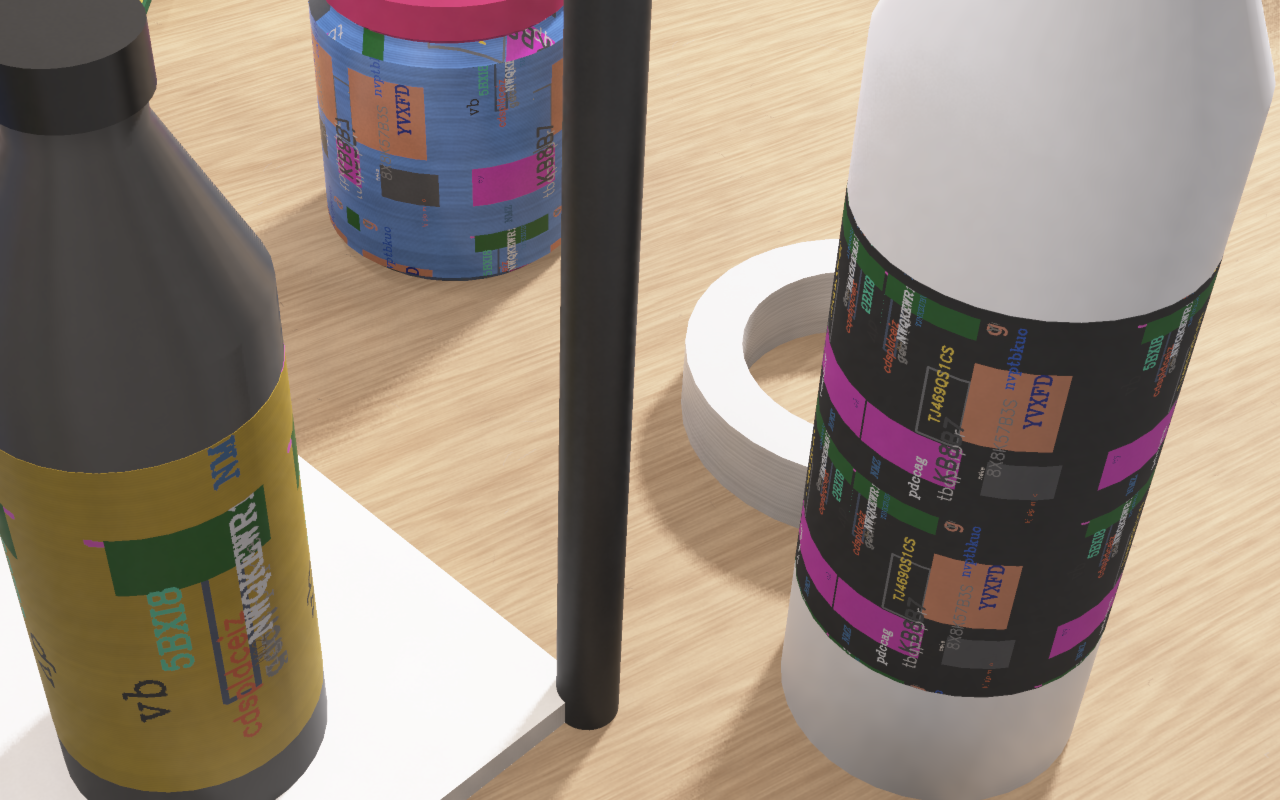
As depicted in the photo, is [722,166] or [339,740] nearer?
[339,740]

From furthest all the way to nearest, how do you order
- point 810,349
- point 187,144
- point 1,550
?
point 187,144, point 810,349, point 1,550

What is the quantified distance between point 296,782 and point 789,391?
7.84 inches

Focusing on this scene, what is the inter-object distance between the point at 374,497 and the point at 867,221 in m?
0.205

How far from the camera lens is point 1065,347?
1.117 ft

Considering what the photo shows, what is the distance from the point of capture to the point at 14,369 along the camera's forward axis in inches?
12.73

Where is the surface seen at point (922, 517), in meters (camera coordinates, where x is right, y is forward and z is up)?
(0.059, 0.378, -0.025)

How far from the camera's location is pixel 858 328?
0.366 meters

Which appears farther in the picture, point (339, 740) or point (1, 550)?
point (1, 550)

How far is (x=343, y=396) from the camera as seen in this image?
53.7 centimetres

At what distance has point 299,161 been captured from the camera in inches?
24.70

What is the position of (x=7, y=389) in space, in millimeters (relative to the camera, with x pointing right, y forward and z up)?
(-114, 325, 2)

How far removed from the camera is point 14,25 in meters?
0.307

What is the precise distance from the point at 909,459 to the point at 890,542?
0.025m

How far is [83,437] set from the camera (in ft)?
1.082

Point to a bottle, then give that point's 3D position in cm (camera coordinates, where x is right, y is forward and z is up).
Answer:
(145, 433), at (-9.1, 33.2, -0.6)

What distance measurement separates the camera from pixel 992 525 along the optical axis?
1.223 feet

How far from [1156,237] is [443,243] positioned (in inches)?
11.16
